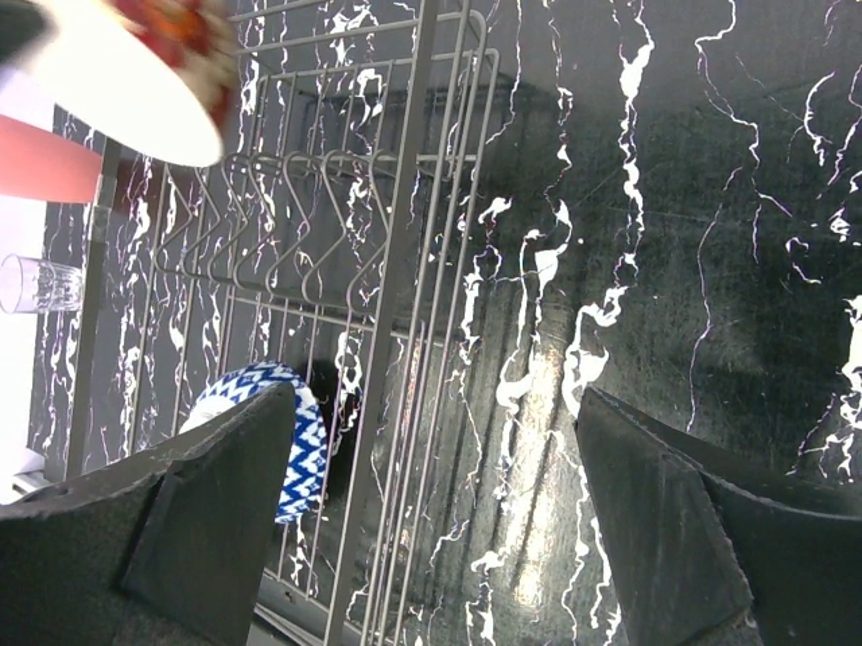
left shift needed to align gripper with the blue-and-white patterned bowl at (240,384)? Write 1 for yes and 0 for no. 1
